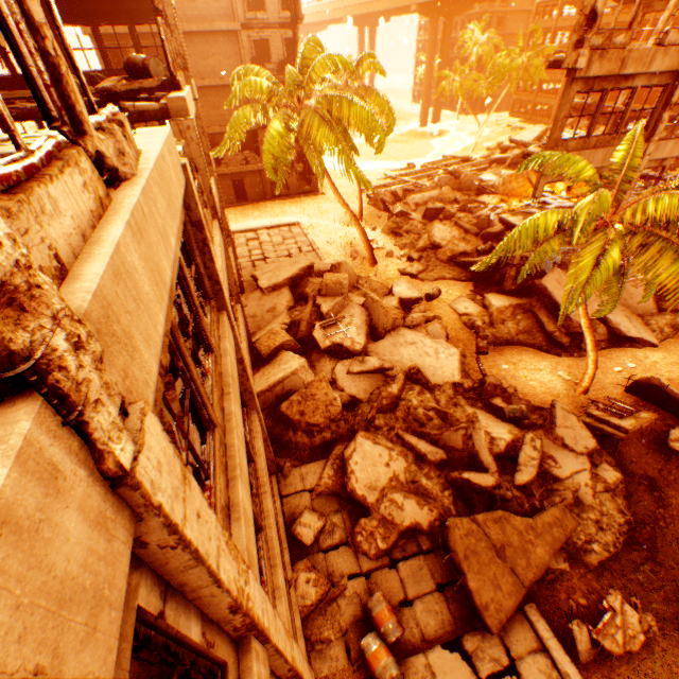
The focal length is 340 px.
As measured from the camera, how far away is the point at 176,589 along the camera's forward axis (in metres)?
1.86

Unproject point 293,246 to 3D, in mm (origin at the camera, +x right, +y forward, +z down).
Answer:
(-3195, 23500, -6426)

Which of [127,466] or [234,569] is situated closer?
[127,466]

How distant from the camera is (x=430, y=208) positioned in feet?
77.7

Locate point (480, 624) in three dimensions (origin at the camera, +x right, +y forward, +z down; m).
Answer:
(3.29, 7.95, 6.67)

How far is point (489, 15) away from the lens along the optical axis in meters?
60.7

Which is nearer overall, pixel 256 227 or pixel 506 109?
pixel 256 227

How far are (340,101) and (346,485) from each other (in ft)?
55.2

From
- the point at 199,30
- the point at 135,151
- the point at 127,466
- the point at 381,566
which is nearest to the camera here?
the point at 127,466

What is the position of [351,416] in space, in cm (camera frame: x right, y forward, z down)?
(41, 1155, 262)

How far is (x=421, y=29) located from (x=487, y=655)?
10632cm

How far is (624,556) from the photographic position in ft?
31.4

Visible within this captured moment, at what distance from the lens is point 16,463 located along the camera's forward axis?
823 mm

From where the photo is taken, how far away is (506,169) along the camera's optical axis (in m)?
30.2

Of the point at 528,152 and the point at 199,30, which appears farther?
the point at 199,30

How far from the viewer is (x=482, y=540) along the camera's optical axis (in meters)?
8.22

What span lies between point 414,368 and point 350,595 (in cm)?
717

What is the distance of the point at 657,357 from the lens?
46.4ft

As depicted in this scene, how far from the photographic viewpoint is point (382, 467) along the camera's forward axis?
9.91m

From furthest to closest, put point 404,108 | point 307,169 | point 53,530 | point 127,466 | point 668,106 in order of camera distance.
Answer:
1. point 404,108
2. point 307,169
3. point 668,106
4. point 127,466
5. point 53,530

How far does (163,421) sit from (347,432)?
7.89m

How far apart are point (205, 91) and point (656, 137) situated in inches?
1132

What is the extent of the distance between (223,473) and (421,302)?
1557 centimetres
